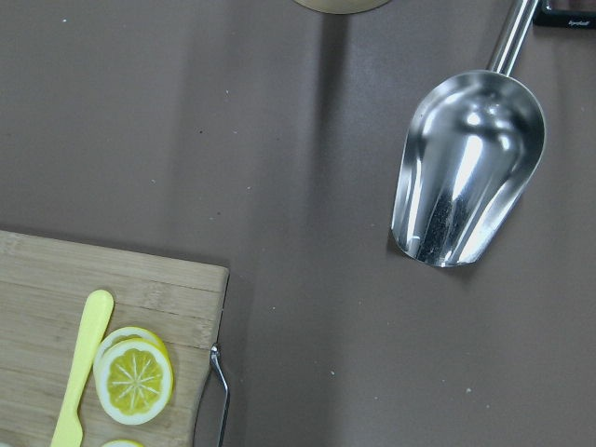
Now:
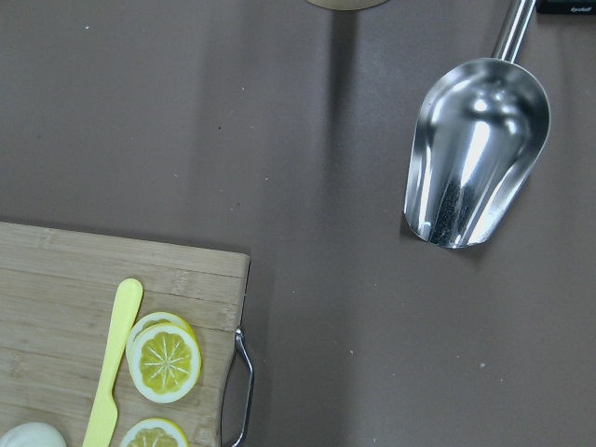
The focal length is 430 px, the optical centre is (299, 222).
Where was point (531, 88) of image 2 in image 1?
[526, 103]
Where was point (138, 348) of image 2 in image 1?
[106, 365]
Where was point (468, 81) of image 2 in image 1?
[462, 93]
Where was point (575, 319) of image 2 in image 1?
[565, 344]
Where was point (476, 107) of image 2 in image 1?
[469, 121]
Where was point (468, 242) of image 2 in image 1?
[458, 261]
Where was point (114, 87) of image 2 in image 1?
[90, 85]
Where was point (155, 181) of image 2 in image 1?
[132, 186]
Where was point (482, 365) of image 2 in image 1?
[468, 390]
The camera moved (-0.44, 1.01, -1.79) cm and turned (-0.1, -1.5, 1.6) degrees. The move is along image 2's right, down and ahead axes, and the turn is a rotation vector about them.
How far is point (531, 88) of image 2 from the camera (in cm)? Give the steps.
Same point in image 1: (526, 103)
Lens distortion: small
With the camera's turn undone = (526, 103) rotated by (0.1, 1.5, -1.6) degrees = (537, 94)
Disparity in x = 537 - 531 = 6 px, too small to triangulate
Estimated depth ≈ 32.6 cm
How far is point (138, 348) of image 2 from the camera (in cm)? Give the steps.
Same point in image 1: (106, 365)
Lens distortion: small
With the camera's turn undone = (106, 365) rotated by (0.1, 1.5, -1.6) degrees = (123, 368)
Disparity in y = 368 - 348 = 20 px
Pixels from centre = 368 - 222 = 146 px
Depth = (focal length · move down - pixels from centre · move ahead) / disparity = (430 · 1.01 - 146 · (-1.79)) / 20 = (434.3 - (-261.34)) / 20 = 695.64 / 20 = 34.8 cm
